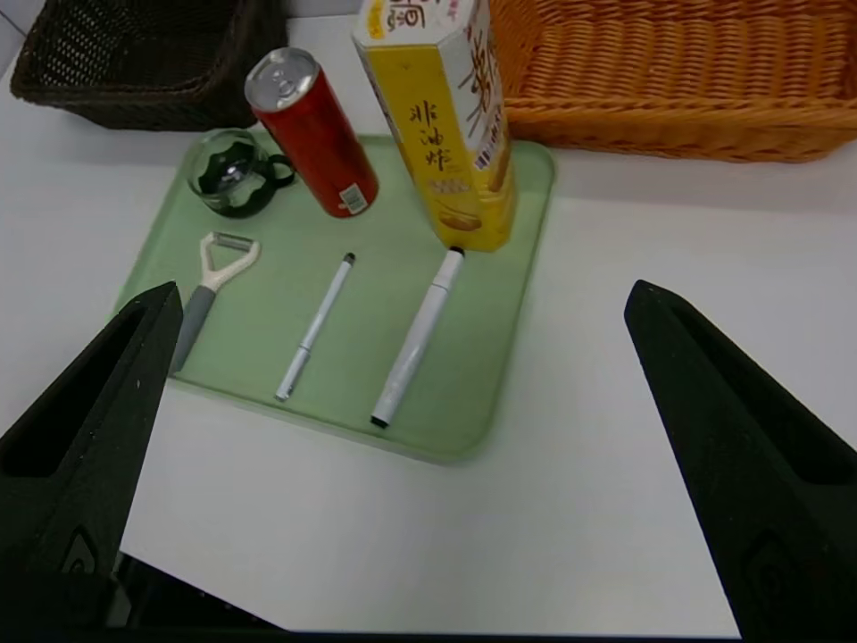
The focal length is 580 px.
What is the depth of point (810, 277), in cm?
38.4
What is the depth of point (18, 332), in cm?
59.3
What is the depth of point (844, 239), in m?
0.387
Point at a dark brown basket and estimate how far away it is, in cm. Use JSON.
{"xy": [138, 63], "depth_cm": 68.9}
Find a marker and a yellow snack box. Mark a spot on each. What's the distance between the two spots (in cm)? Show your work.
Marker: pixel (401, 376), depth: about 43.3 cm
Yellow snack box: pixel (424, 38), depth: about 26.3 cm
Offset in the image plane: about 16.7 cm
Depth offset = 43.3 - 26.3 = 17.0 cm
Total distance = sqrt(offset in the image plane^2 + depth offset^2) = sqrt(16.7^2 + 17.0^2) = 23.8 cm
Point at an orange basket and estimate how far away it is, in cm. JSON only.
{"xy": [682, 79], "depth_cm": 43.9}
